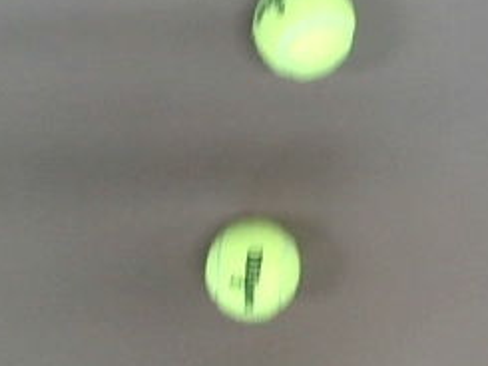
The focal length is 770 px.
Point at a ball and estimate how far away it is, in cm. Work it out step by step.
Position in the image: (305, 14)
Endpoints: (253, 26), (353, 26)
Apparent size = 353 − 253 = 100 px
Actual size ≈ 6.6 cm
Distance from the camera = focal length × actual size / apparent size = 770 × 6.6 / 100 = 50.8 cm
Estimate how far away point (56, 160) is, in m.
0.581
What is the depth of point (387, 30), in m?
0.552
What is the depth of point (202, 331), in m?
0.618
